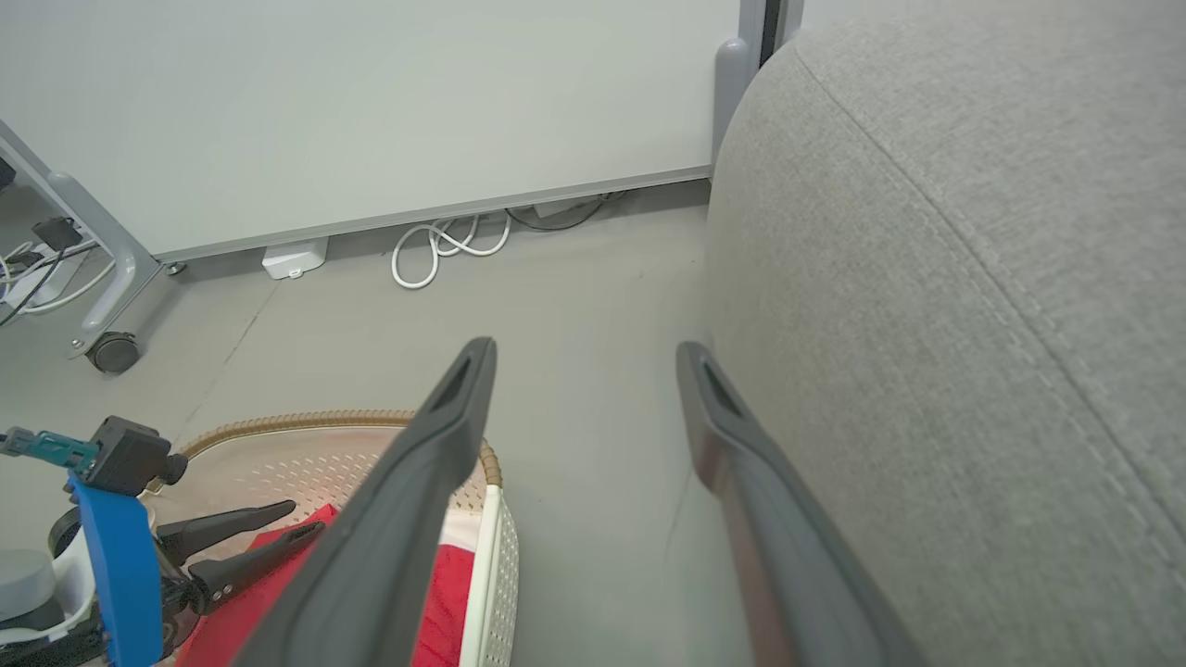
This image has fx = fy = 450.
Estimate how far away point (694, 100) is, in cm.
57.7
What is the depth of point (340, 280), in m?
0.72
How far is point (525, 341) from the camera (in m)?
0.58
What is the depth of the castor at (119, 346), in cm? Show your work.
Actual size ≈ 6.7 cm
Opposite edges: (98, 369), (132, 334)
Size in pixels = √((132 - 98)² + (369 - 334)²) = 49 px
Distance = focal length × actual size / size in pixels = 450 × 6.7 / 49 = 61.5 cm
